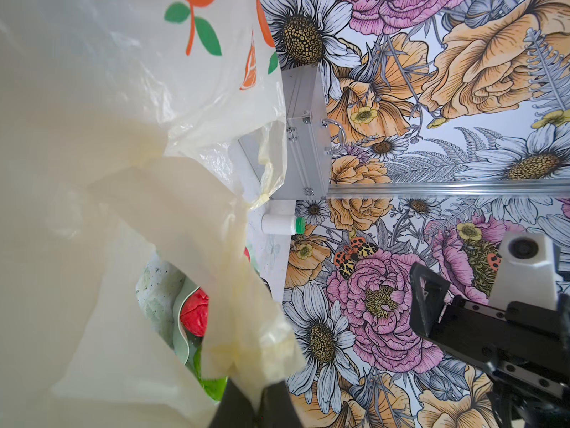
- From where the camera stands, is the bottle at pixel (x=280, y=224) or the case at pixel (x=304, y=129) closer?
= case
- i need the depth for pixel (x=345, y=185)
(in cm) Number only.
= 97.4
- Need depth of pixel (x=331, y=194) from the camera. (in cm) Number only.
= 100.4
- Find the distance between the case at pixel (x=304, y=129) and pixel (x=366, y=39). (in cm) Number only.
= 23.0
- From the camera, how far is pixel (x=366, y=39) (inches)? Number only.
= 19.7
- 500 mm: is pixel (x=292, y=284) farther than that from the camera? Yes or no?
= Yes.
